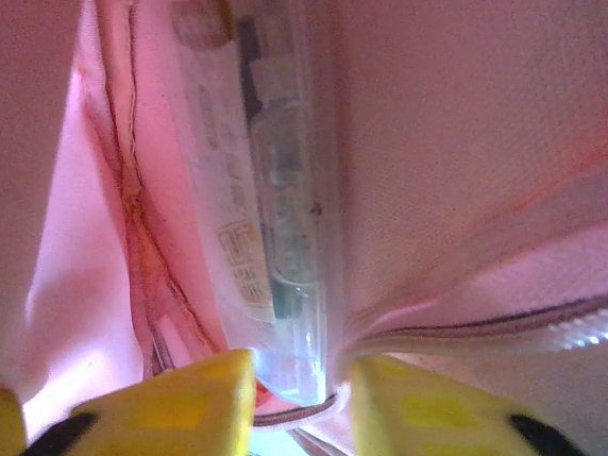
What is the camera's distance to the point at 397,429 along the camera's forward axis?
2.40 inches

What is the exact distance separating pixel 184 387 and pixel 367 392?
3.2 centimetres

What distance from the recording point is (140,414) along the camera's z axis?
2.65 inches

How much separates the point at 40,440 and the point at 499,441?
6.4 cm

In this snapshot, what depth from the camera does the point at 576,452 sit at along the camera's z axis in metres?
0.057

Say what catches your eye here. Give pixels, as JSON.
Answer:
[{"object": "clear pencil case", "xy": [277, 179]}]

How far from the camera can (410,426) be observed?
0.062 meters

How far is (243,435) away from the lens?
0.082 metres

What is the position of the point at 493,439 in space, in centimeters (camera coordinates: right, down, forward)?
(2.7, 3.0, 6.0)

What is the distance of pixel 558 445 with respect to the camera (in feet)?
0.191

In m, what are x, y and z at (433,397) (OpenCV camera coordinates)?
(0.022, 0.029, 0.072)

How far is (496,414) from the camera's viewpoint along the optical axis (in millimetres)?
66

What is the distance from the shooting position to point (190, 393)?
0.239ft
